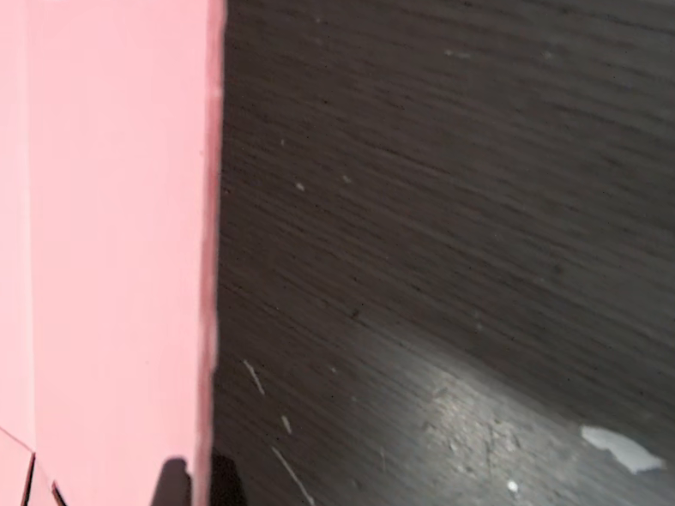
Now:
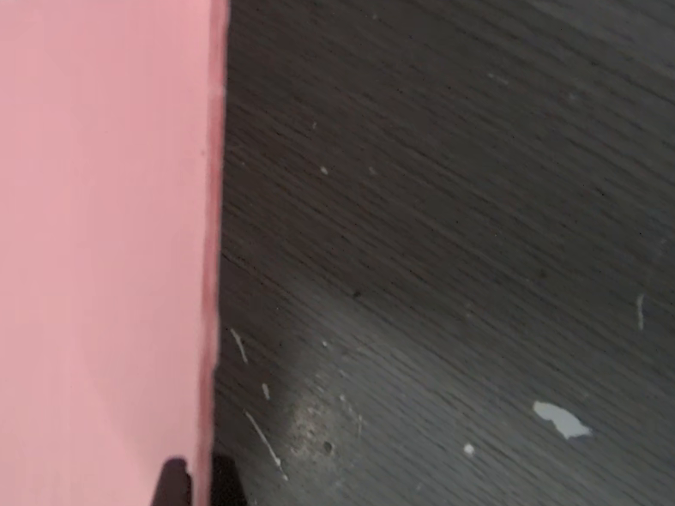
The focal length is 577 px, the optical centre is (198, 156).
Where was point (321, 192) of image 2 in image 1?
[300, 210]
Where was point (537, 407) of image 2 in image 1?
[587, 434]
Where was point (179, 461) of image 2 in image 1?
on the gripper
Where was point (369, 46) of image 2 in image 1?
[318, 51]
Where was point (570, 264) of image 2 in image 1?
[590, 253]
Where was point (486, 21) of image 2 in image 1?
out of view
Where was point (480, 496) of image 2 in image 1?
out of view
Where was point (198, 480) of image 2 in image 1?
on the gripper
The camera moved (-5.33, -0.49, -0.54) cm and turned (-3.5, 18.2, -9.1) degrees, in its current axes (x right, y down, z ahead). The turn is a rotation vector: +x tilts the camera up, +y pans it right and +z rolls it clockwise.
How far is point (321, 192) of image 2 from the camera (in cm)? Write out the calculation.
Same point in image 1: (300, 210)
Lens distortion: small
With the camera's turn undone = (300, 210) rotated by (3.5, -18.2, 9.1) degrees = (109, 175)
Disparity in x = 109 − 321 = -212 px
Pixels from centre = 109 − 198 = -89 px
Depth = (focal length × move right − pixels from centre × move ahead) / disparity = (577 × (-5.33) − (-89) × (-0.54)) / (-212) = (-3075.41 − 48.06) / (-212) = -3123.47 / (-212) = 14.7 cm
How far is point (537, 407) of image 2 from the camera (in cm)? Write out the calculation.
Same point in image 1: (587, 434)
Lens distortion: small, but non-square pixels can throw off triangulation
Depth ≈ 14.0 cm
